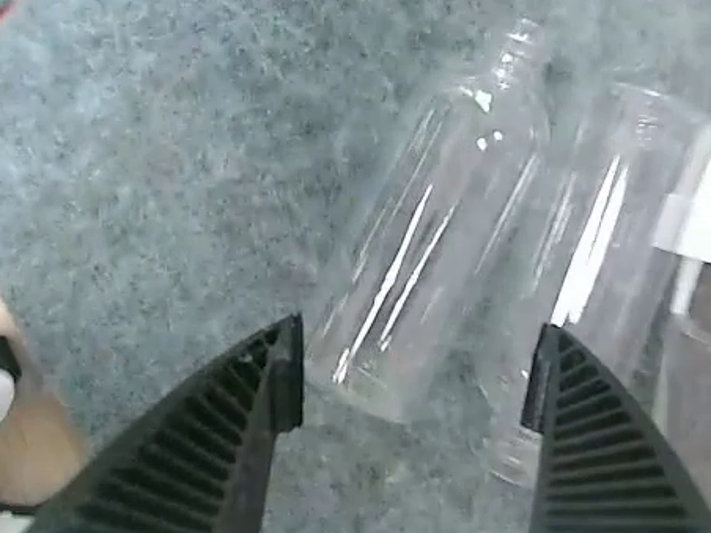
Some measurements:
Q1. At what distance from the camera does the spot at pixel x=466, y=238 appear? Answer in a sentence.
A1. Relative to the camera, the spot at pixel x=466, y=238 sits at a depth of 22.4 cm.

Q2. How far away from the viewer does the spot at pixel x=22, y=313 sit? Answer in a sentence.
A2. Judging by eye, the spot at pixel x=22, y=313 is 22.1 cm from the camera.

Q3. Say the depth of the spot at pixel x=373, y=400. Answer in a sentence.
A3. The depth at the spot at pixel x=373, y=400 is 22.6 cm.

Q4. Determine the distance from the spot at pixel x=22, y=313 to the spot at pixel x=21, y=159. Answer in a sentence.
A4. The distance from the spot at pixel x=22, y=313 to the spot at pixel x=21, y=159 is 4.7 cm.

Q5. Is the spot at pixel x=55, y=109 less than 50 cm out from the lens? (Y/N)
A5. Y.

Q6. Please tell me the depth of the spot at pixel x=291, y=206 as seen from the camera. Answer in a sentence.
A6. The spot at pixel x=291, y=206 has a depth from the camera of 22.2 cm.

